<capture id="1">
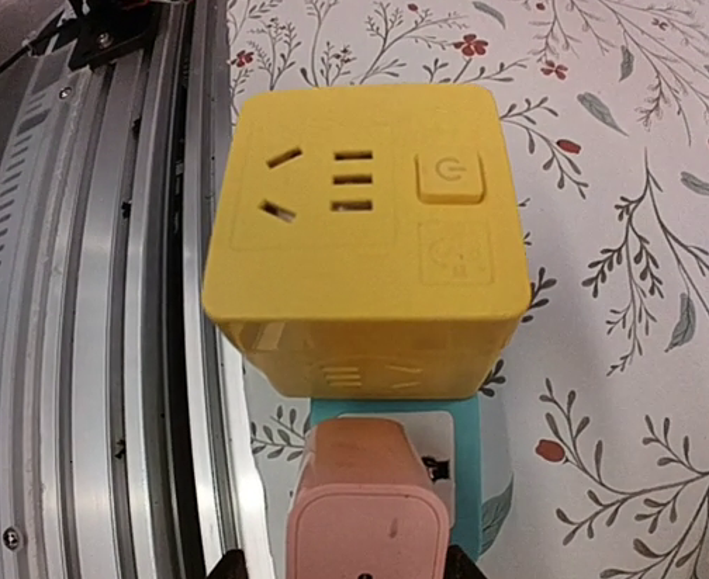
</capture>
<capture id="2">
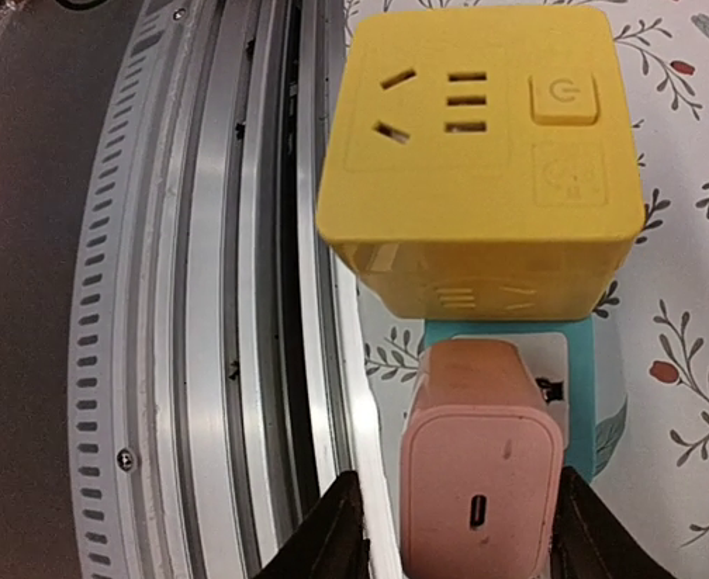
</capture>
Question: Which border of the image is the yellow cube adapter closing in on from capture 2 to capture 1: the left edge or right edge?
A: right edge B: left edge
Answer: B: left edge

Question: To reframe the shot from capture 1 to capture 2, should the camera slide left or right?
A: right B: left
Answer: B: left

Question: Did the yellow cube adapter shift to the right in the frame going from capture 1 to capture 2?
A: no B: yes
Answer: B: yes

